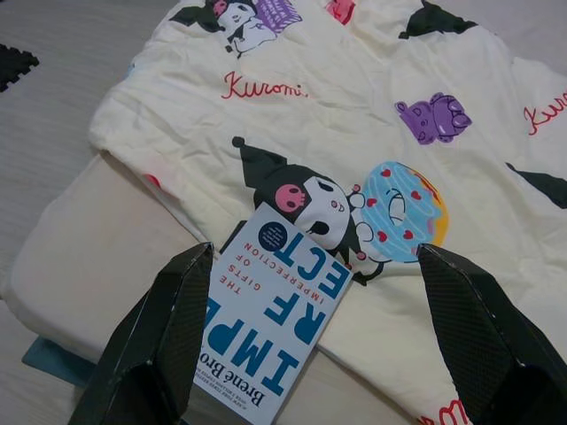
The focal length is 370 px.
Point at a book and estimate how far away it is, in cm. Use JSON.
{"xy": [278, 287], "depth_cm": 39.7}
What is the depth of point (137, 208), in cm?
48.6
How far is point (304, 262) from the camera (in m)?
0.412
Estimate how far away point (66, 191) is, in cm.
50.9
